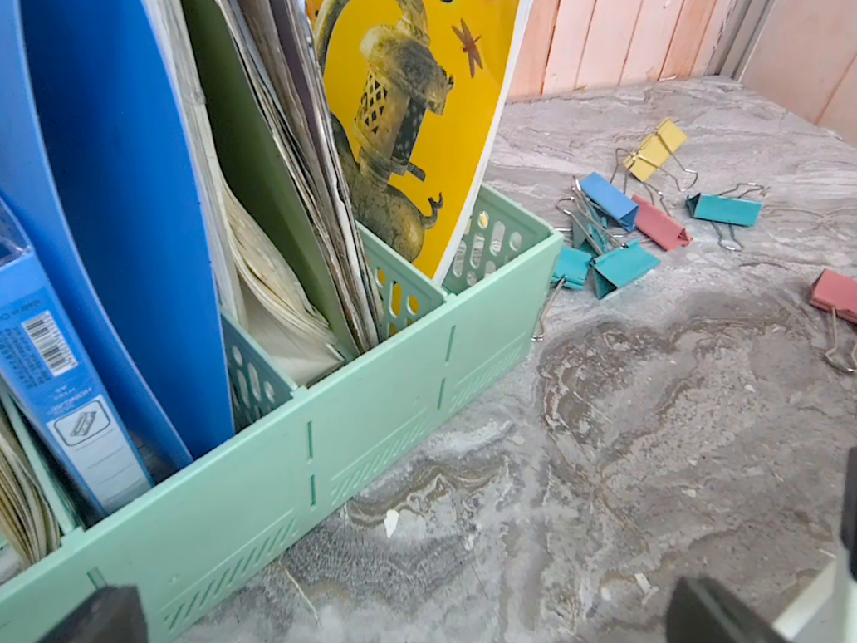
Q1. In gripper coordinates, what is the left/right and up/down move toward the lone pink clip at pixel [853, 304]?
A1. You'd move 314 mm right and 100 mm down.

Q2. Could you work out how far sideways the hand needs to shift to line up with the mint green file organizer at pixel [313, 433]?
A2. I'd say 36 mm left.

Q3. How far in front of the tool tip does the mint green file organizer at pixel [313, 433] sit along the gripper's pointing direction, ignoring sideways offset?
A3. 107 mm or so.

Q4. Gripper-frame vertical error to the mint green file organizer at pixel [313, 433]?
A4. Move 58 mm down.

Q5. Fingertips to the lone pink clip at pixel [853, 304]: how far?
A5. I'd put it at 433 mm.

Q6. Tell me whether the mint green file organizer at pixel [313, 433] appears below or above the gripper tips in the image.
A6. The mint green file organizer at pixel [313, 433] appears above the gripper tips in the image.

